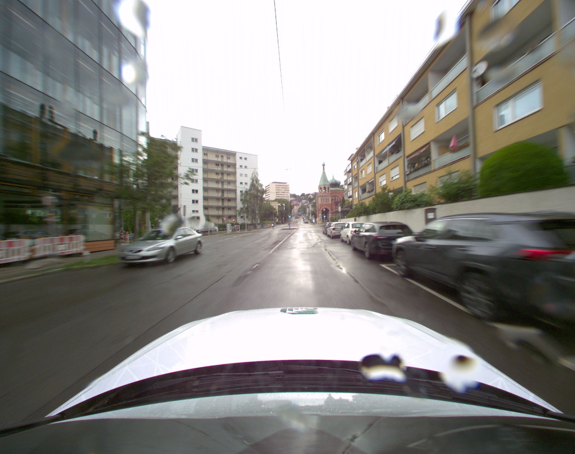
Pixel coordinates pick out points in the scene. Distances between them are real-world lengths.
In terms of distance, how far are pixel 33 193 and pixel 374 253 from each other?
14.5m

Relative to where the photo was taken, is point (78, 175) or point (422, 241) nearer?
point (422, 241)

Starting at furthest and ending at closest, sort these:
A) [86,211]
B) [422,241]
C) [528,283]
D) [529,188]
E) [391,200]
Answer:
[391,200]
[86,211]
[529,188]
[422,241]
[528,283]

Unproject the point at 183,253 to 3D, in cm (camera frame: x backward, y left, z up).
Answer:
(-1046, 463, -116)

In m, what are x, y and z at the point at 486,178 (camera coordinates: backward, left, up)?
(-9.24, -8.32, 2.03)

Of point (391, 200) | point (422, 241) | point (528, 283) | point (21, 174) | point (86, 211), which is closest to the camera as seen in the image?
point (528, 283)

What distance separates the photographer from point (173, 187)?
491 inches

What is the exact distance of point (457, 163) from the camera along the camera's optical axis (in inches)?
593

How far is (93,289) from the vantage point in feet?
21.6

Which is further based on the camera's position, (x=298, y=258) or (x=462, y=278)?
(x=298, y=258)

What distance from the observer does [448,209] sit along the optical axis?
11466 mm

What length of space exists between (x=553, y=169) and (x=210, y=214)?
71798 mm

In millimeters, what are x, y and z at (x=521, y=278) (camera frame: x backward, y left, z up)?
(-2850, -3009, -650)

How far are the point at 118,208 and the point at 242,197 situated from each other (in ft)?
215

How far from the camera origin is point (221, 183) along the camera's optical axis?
73709mm

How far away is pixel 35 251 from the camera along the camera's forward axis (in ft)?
33.4

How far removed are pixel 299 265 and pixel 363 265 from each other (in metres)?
2.40

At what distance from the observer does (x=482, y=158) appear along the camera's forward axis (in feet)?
43.6

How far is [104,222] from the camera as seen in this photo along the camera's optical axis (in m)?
14.1

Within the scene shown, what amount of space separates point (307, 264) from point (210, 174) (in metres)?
69.4

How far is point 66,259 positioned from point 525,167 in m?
20.1

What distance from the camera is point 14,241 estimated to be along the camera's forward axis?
363 inches

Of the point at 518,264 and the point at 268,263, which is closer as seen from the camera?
the point at 518,264
